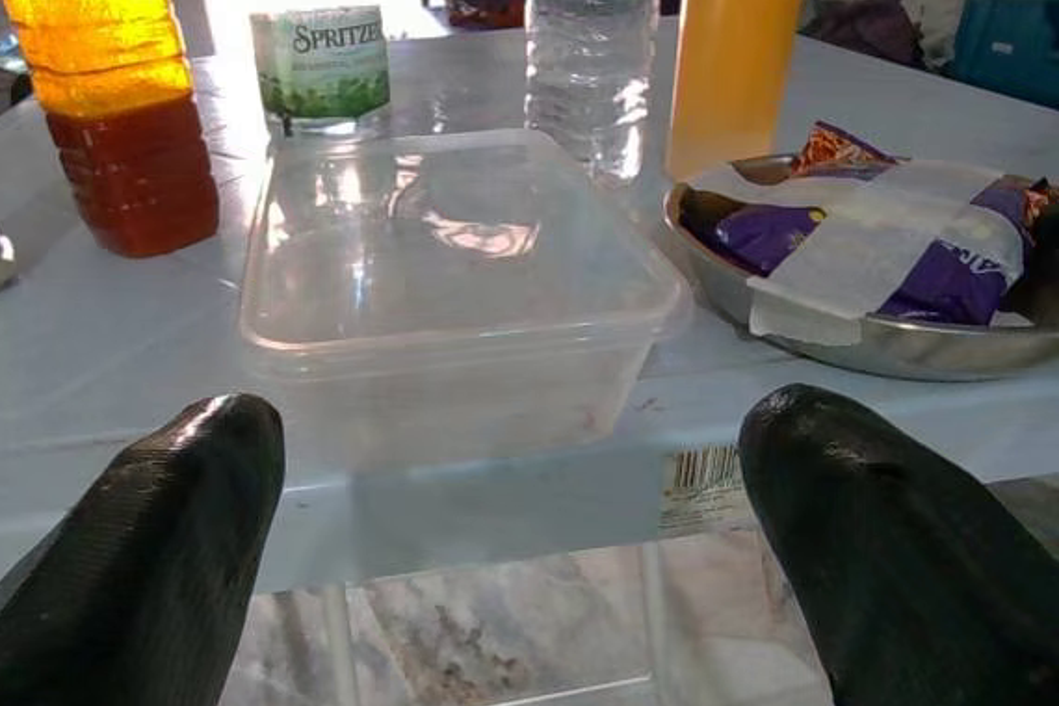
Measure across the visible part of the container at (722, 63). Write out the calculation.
Actual size ≈ 5.6 cm
Edges: (676, 58), (787, 71)
Apparent size = √((787 − 676)² + (71 − 58)²) = 112 px
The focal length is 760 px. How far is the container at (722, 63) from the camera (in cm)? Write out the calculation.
Depth = focal length × actual size / apparent size = 760 × 5.6 / 112 = 38.0 cm
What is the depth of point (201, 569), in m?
0.07
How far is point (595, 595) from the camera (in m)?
1.10
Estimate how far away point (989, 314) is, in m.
0.25
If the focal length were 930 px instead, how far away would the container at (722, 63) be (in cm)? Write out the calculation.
Depth = focal length × actual size / apparent size = 930 × 5.6 / 112 = 46.5 cm
